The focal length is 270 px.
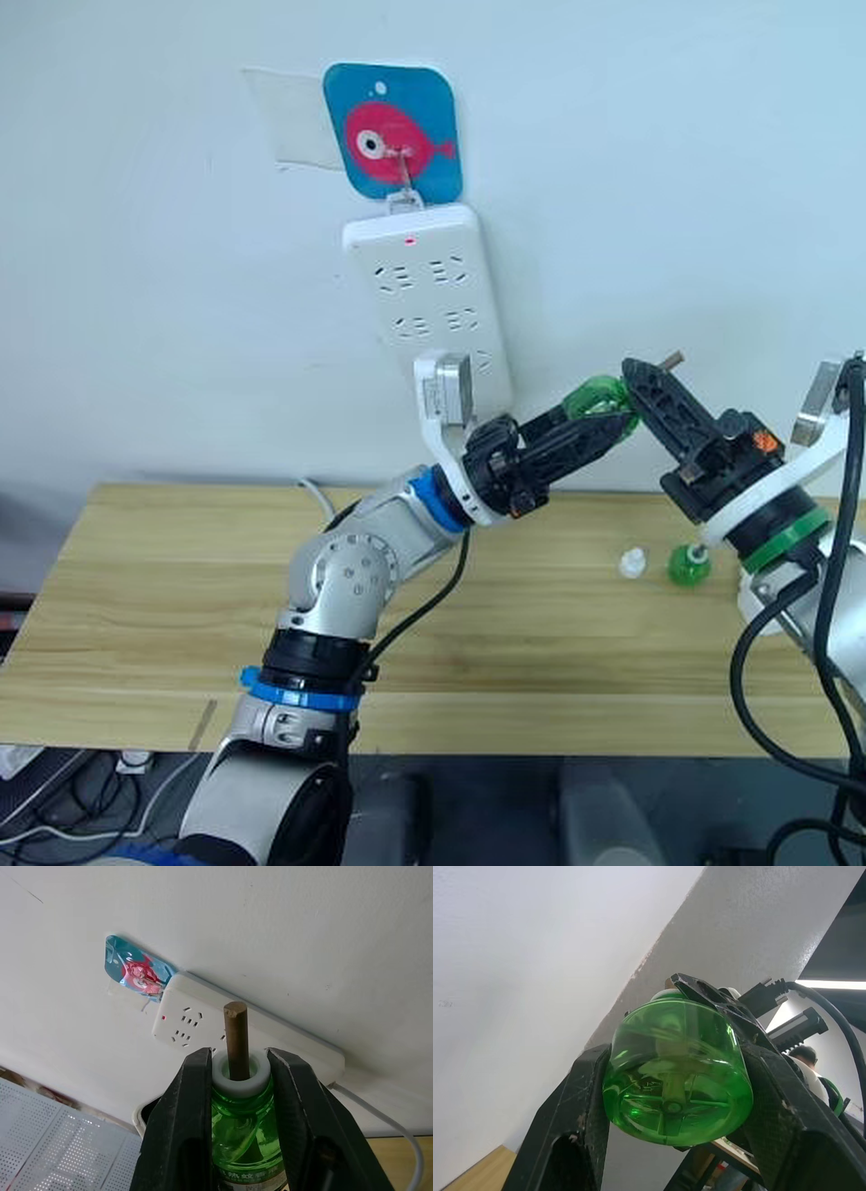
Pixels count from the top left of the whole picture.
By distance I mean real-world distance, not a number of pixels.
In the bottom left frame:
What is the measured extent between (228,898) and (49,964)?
25.0 cm

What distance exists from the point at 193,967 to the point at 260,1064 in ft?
0.57

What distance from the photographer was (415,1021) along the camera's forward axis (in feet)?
0.69

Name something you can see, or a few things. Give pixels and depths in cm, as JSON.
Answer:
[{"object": "bare brown wick", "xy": [234, 1039], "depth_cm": 8.1}]

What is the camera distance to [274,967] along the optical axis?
0.22 metres

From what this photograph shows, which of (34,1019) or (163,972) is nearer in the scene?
(163,972)

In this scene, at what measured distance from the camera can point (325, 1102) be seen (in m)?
0.07

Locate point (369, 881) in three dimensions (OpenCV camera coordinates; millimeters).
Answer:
(86, -84, 147)

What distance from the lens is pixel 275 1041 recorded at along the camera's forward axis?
0.25 meters

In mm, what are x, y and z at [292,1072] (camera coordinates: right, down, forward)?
(22, 12, 76)

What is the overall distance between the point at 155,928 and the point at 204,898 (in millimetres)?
56

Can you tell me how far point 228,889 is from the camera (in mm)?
179

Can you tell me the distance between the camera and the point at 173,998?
0.846ft

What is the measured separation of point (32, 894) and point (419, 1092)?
1.413ft

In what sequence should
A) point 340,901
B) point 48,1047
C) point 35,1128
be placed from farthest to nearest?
point 35,1128 → point 48,1047 → point 340,901

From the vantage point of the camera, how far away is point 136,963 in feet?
0.84

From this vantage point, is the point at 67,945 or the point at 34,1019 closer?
the point at 67,945

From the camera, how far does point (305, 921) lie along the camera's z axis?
0.18m
